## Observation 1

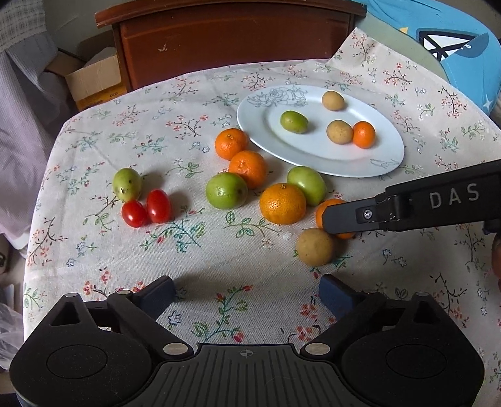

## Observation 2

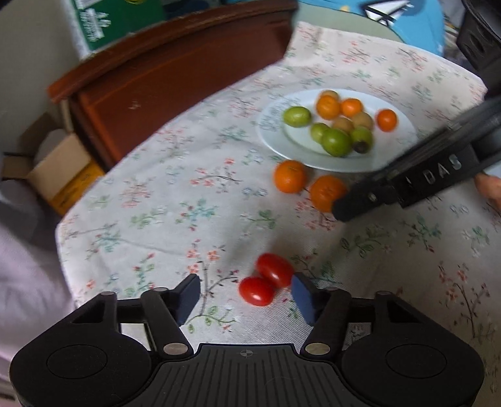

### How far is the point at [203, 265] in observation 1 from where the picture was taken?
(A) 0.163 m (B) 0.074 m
A

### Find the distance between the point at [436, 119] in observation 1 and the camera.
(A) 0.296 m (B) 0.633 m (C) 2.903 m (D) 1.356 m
A

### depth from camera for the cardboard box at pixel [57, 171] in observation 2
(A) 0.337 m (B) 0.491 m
A

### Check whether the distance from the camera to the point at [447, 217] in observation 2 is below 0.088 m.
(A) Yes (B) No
B

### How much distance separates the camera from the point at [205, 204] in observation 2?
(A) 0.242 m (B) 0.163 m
A

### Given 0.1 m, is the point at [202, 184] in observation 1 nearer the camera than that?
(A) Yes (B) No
B

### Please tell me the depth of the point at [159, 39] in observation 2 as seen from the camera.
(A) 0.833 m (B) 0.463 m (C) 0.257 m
C

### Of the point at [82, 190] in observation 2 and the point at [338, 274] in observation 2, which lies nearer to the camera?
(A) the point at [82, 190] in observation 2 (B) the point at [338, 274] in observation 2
B

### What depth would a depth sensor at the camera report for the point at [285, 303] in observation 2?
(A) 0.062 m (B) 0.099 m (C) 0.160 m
C

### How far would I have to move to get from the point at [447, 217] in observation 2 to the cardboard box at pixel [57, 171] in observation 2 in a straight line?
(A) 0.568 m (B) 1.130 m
A

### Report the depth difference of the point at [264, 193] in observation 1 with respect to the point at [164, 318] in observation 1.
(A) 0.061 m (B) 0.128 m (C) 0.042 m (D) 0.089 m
C

